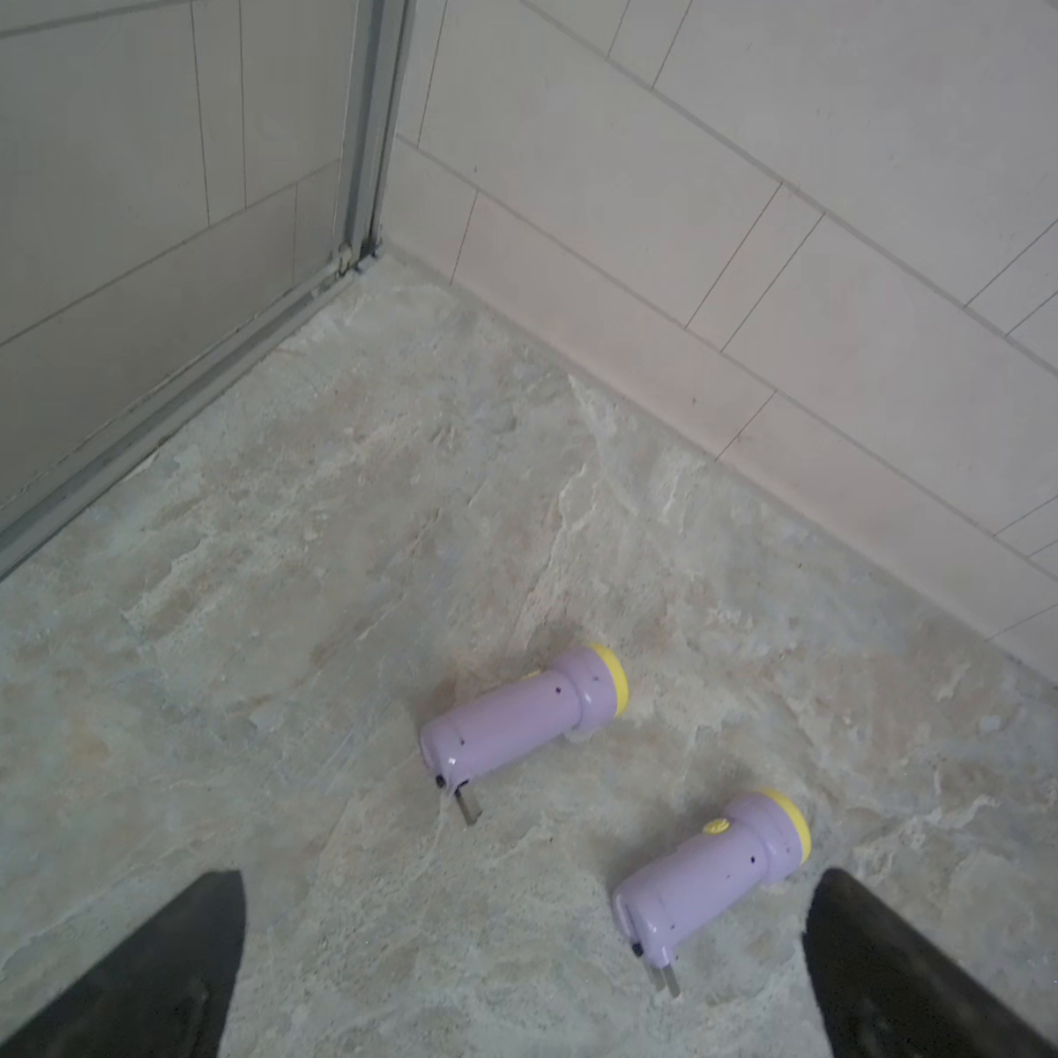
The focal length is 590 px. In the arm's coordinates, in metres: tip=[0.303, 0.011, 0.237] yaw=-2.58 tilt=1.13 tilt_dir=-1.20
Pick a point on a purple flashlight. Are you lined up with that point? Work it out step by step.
Purple flashlight: at (574, 696)
Where the gripper would land if it went straight down: (333, 967)
Gap right in the picture ≈ 0.105 m
Gap up in the picture ≈ 0.120 m
Picture right, in the arm's axes = (cos(yaw), sin(yaw)) = (cos(-2.58), sin(-2.58)) = (-0.846, -0.533)
Picture up, in the arm's axes = (-sin(yaw), cos(yaw)) = (0.533, -0.846)
Move = gap right × picture right + gap up × picture up = 0.105 × (-0.846, -0.533) + 0.120 × (0.533, -0.846) = (-0.025, -0.157) m
Target = tip + move = (0.303, 0.011) + (-0.025, -0.157) = (0.278, -0.146) m
Distance to move = √((-0.025)² + (-0.157)²) = 0.159 m
Lined up (within 0.02 m)? 0.159 ≥ 0.02, so no
